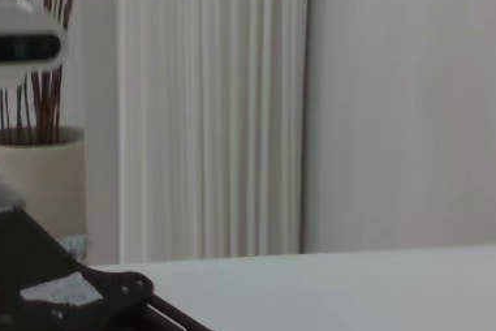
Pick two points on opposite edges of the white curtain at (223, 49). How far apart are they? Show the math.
Actual size ≈ 38.3 cm
Opposite edges: (117, 49), (305, 49)
Size in the image = 305 - 117 = 188 px
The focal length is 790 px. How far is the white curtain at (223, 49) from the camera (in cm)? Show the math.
Distance from the camera = focal length * actual size / size in the image = 790 * 38.3 / 188 = 160.9 cm
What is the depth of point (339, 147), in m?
1.49
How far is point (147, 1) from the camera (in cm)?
158.6
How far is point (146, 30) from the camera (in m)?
1.61
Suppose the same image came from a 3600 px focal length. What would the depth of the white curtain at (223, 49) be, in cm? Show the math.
Distance from the camera = focal length * actual size / size in the image = 3600 * 38.3 / 188 = 733.4 cm
